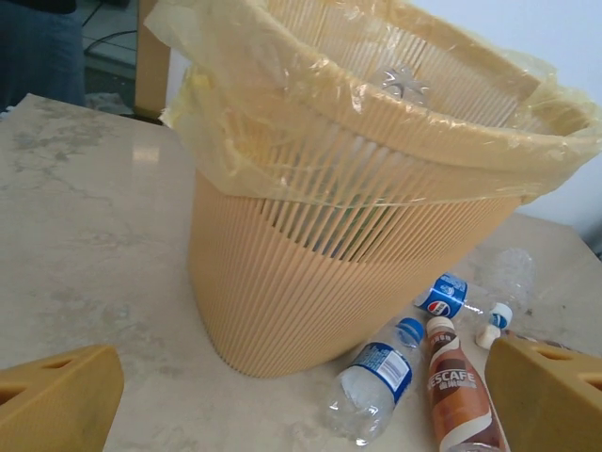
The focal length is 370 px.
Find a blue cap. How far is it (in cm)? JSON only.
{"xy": [417, 330], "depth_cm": 41.2}
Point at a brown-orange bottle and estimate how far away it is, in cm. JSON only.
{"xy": [465, 421], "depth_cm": 33.5}
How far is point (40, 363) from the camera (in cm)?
8.2
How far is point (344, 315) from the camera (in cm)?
28.2
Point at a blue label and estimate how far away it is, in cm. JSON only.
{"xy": [377, 358], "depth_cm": 35.5}
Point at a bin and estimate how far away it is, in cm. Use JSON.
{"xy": [341, 193], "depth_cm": 17.9}
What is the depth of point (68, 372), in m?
0.076
